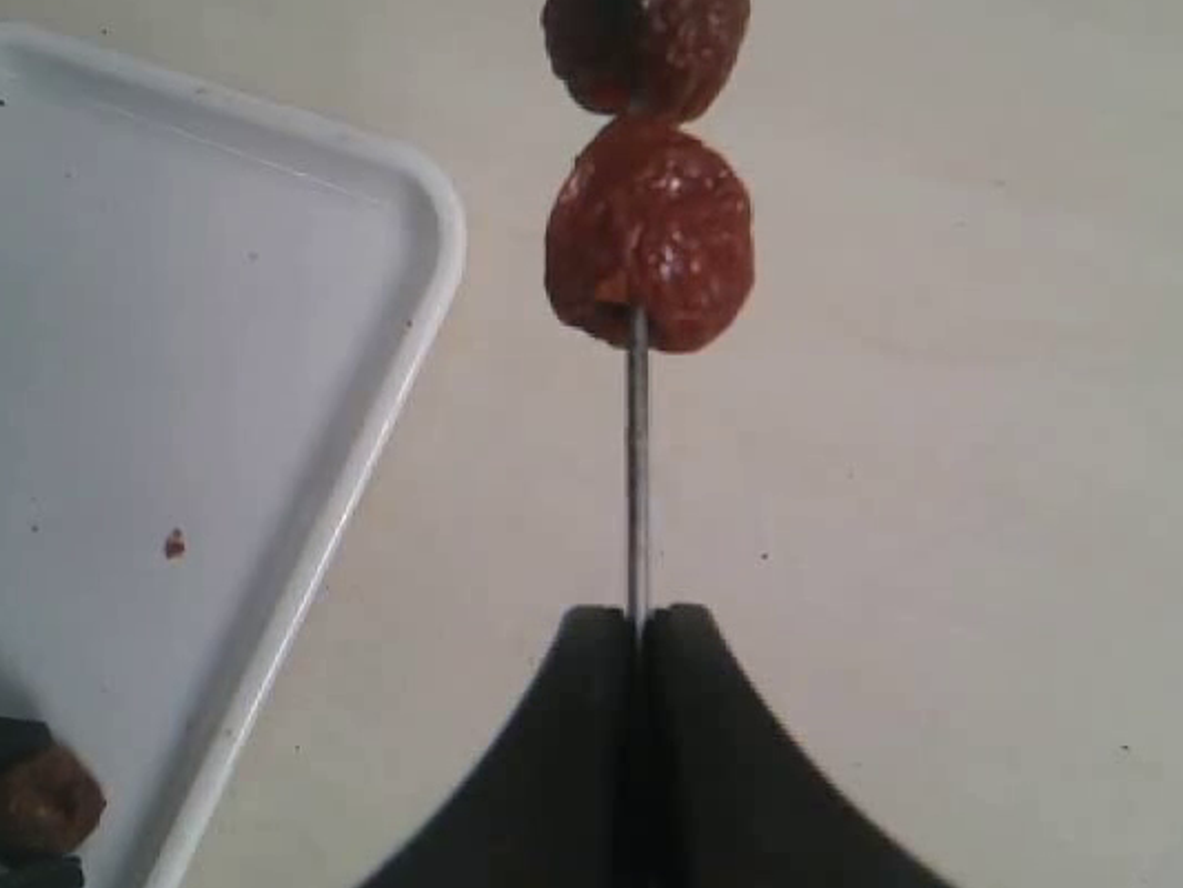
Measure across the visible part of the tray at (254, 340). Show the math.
Physical size ≈ 19.9 cm
Opposite edges: (193, 78), (193, 858)
Size in the image = 858 - 78 = 780 px
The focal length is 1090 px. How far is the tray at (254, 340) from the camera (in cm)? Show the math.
Depth = focal length · physical size / size in the image = 1090 · 19.9 / 780 = 27.8 cm
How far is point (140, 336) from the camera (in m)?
0.29
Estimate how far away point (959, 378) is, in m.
0.24
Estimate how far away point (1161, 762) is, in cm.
20.8
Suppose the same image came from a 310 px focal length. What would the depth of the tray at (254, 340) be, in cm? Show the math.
Depth = focal length · physical size / size in the image = 310 · 19.9 / 780 = 7.9 cm
